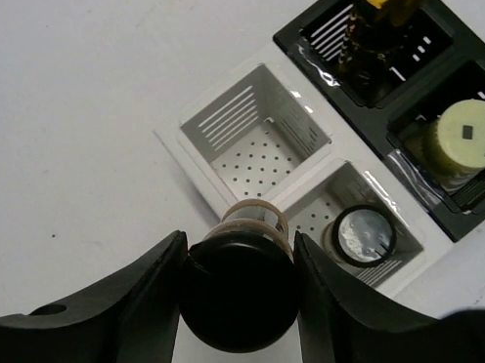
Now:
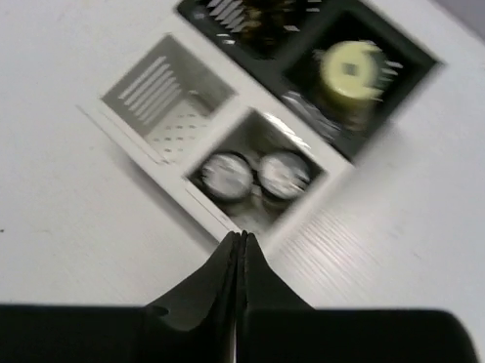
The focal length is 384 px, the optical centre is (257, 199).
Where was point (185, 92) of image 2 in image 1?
[262, 119]
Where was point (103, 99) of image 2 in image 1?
[182, 127]
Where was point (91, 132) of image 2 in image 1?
[156, 146]
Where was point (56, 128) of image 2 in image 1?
[121, 136]
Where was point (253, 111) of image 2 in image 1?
[346, 163]
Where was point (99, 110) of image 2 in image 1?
[176, 139]
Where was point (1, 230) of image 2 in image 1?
[53, 235]
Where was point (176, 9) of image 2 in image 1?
[273, 37]
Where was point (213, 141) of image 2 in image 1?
[295, 188]
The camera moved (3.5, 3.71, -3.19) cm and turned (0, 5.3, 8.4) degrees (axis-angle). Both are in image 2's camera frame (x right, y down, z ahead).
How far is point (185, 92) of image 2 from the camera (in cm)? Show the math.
Same point in image 1: (262, 119)
Lens distortion: small
Corrected for the turn = (262, 119) rotated by (0, -5.3, -8.4) degrees = (215, 121)
Disparity in x = 215 − 185 = 30 px
Pixels from centre = 215 − 257 = -42 px
Depth = (focal length × move right − pixels from centre × move ahead) / disparity = (384 × 3.5 − (-42) × (-3.19)) / 30 = (1344 − 133.98) / 30 = 1210.02 / 30 = 40.3 cm
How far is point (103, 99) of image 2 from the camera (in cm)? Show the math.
Same point in image 1: (182, 127)
Lens distortion: small
Corrected for the turn = (182, 127) rotated by (0, -5.3, -8.4) degrees = (134, 140)
Disparity in y = 140 − 99 = 41 px
Pixels from centre = 140 − 199 = -59 px
Depth = (focal length × move down − pixels from centre × move ahead) / disparity = (384 × 3.71 − (-59) × (-3.19)) / 41 = (1424.64 − 188.21) / 41 = 1236.43 / 41 = 30.2 cm
